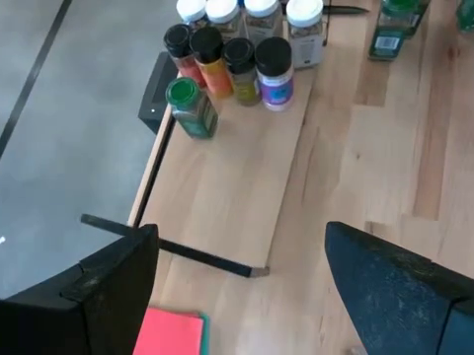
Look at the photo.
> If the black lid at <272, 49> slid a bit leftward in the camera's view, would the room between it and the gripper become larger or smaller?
smaller
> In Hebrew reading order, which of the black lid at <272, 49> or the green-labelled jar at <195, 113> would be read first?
the black lid
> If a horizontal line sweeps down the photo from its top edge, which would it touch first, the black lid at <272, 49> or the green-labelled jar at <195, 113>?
the black lid
